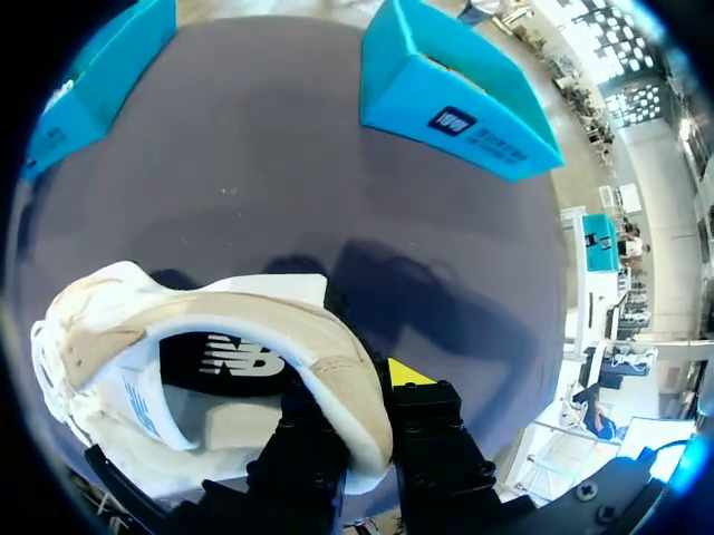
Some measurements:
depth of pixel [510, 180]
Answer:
41.3 cm
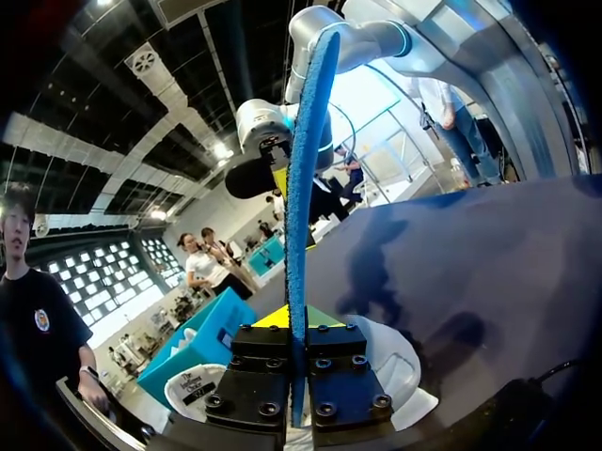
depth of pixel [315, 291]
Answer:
51.1 cm
